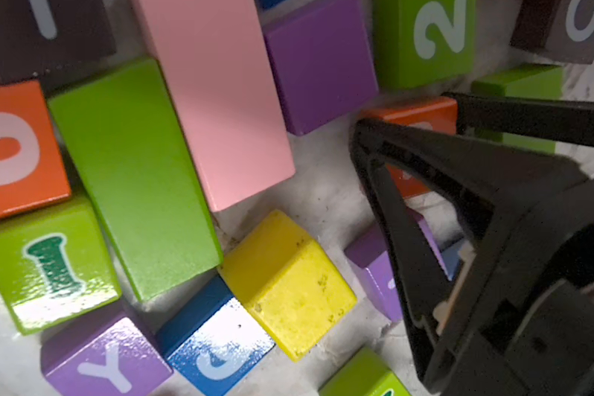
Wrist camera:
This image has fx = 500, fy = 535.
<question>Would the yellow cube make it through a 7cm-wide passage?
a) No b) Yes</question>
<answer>b)</answer>
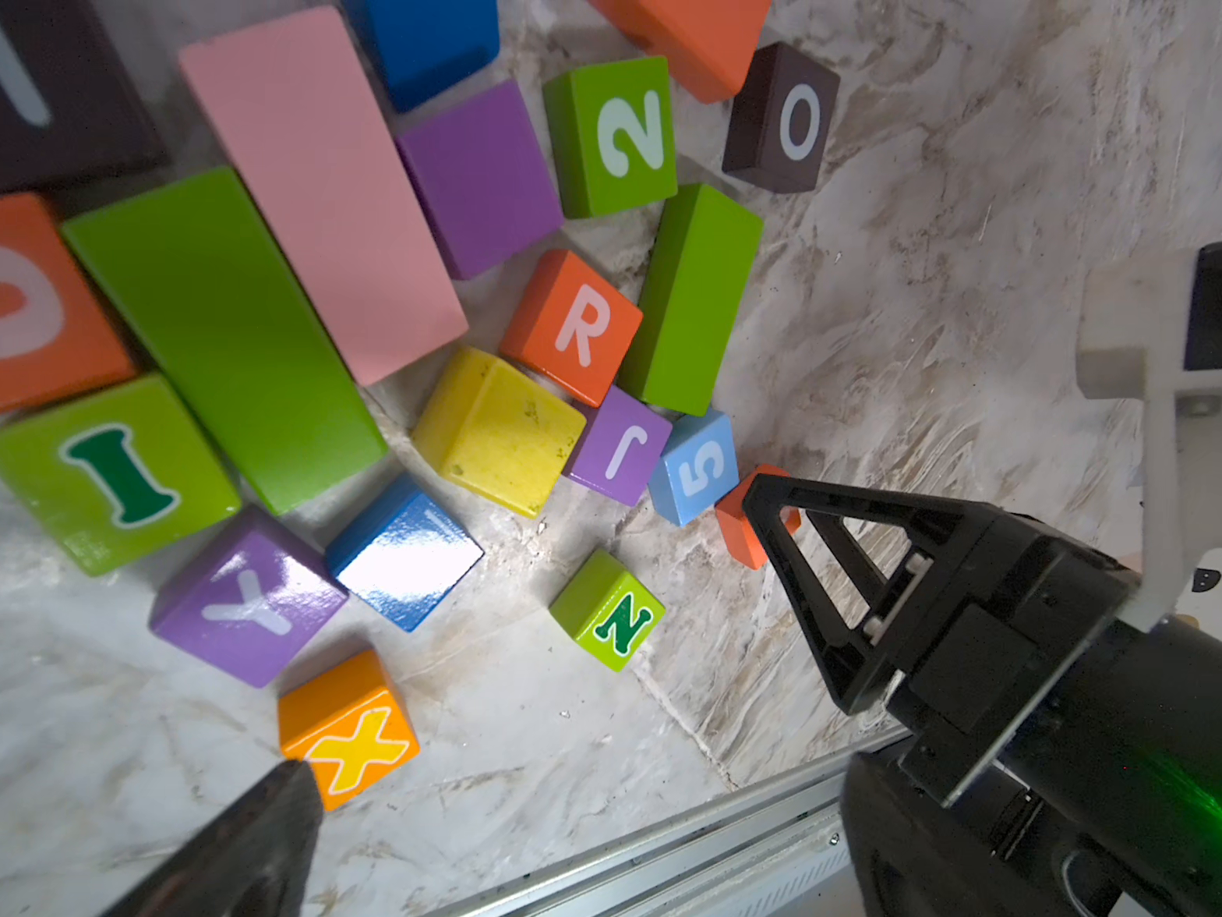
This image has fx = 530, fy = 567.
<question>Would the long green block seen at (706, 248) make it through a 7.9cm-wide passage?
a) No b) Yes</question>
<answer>b)</answer>
